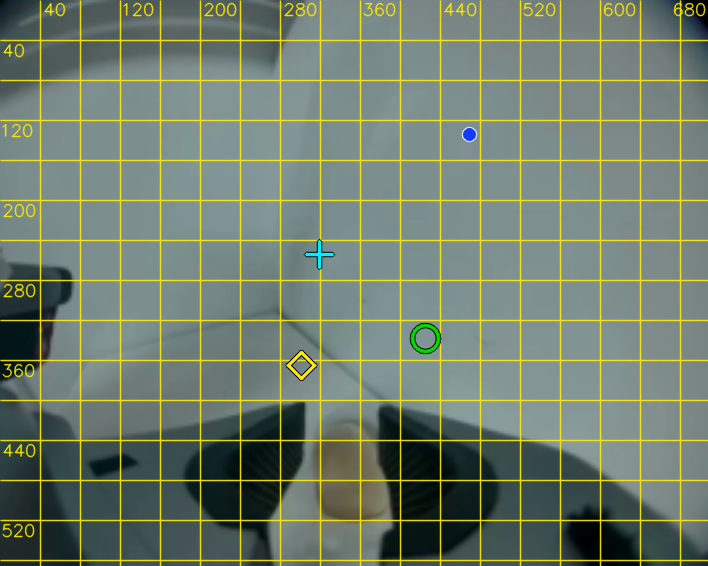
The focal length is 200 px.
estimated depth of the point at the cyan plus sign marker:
37.1 cm
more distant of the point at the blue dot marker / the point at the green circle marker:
the point at the green circle marker
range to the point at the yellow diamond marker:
36.9 cm
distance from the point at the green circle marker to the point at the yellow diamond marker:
25.8 cm
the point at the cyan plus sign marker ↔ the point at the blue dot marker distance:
28.8 cm
